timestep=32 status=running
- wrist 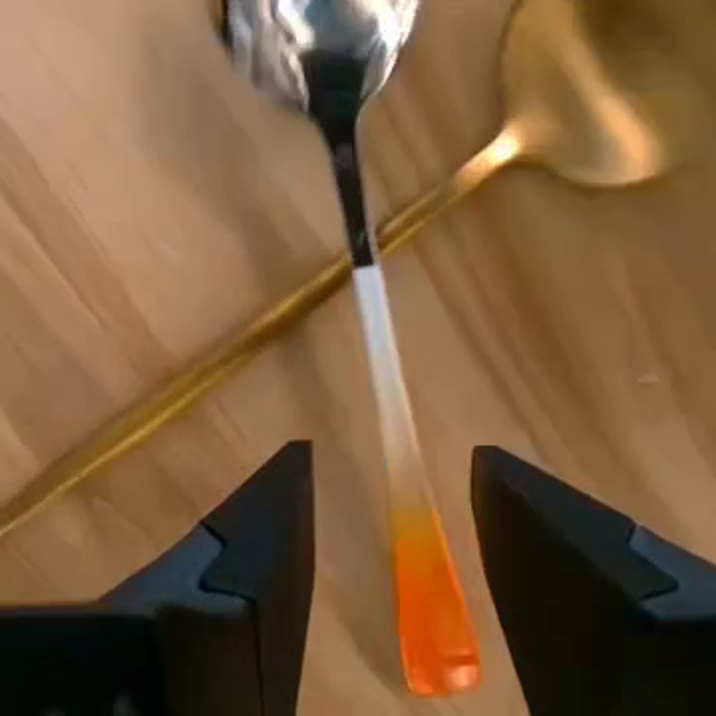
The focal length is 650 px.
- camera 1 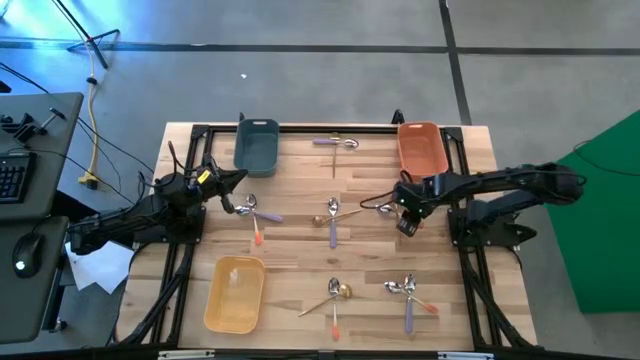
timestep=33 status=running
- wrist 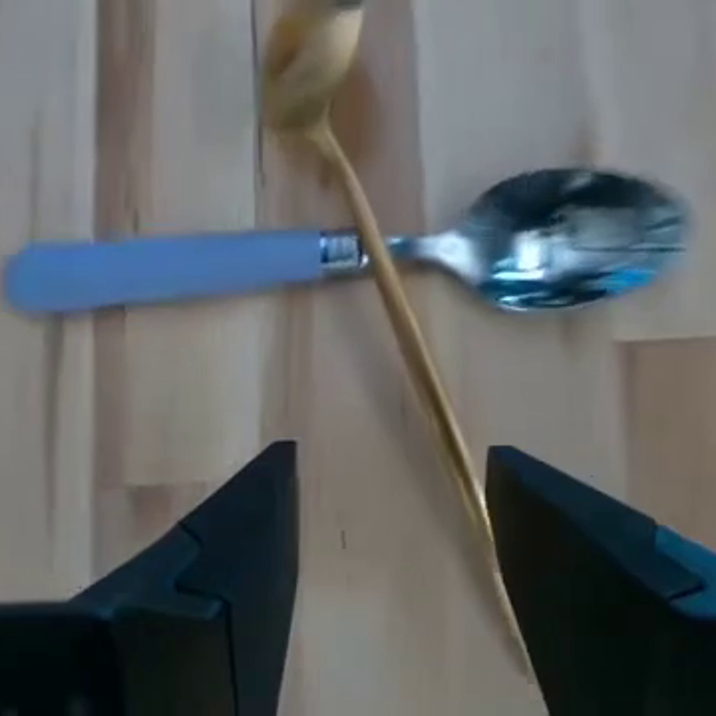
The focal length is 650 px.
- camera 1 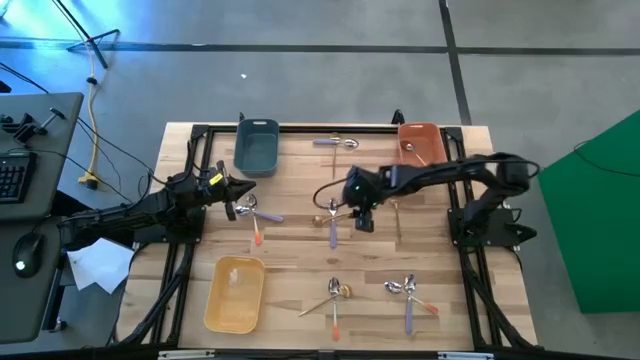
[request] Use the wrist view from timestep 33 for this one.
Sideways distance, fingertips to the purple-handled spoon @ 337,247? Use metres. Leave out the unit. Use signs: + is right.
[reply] -0.014
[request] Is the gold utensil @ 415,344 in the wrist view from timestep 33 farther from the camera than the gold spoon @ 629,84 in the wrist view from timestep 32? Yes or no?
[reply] yes
